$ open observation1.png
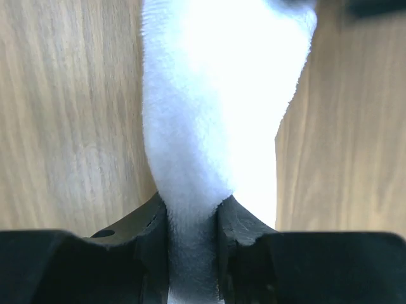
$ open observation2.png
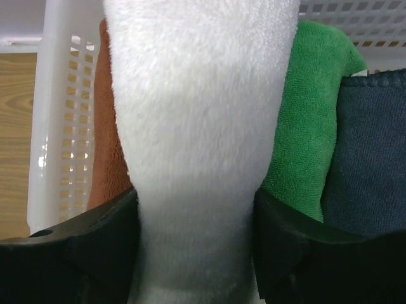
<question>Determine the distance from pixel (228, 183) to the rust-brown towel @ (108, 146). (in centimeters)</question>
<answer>8.7 cm</answer>
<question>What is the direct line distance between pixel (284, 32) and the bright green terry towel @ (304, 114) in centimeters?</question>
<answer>5.4 cm</answer>
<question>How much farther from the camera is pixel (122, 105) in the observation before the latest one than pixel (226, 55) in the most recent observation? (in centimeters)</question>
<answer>5.9 cm</answer>
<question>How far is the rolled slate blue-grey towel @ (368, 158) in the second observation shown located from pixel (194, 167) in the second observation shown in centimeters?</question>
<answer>10.6 cm</answer>
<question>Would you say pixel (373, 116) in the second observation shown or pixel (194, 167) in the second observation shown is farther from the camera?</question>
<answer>pixel (373, 116) in the second observation shown</answer>
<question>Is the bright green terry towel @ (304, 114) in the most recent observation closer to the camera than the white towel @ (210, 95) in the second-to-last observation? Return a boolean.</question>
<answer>false</answer>
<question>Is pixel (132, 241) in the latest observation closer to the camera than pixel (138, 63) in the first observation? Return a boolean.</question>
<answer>true</answer>
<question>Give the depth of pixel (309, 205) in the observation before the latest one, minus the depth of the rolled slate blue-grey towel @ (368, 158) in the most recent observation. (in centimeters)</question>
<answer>5.3 cm</answer>
